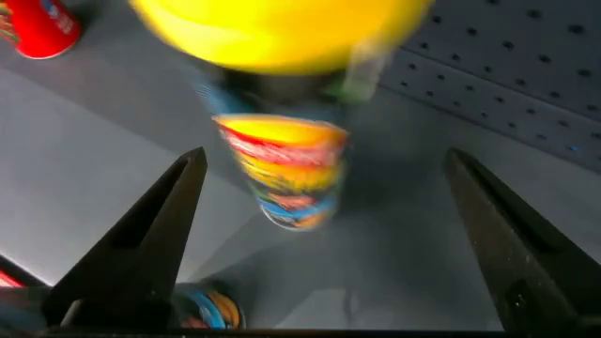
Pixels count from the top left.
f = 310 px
Query: Looking at this photo, is pixel (52,245) or pixel (519,41) farther from where the picture was taken?
Result: Pixel (52,245).
Query: Between pixel (508,255) and pixel (596,160), which is further from where the shot was taken?
Result: Pixel (596,160).
Query: Which is the closer of the two, pixel (320,155) or pixel (589,155)?
Result: Pixel (320,155).
Query: Distance of pixel (250,253) from the lens?
Result: Approximately 0.235 meters.
Query: Length of the straight line joining pixel (596,160) and pixel (589,155)?
Result: Approximately 0.007 meters.
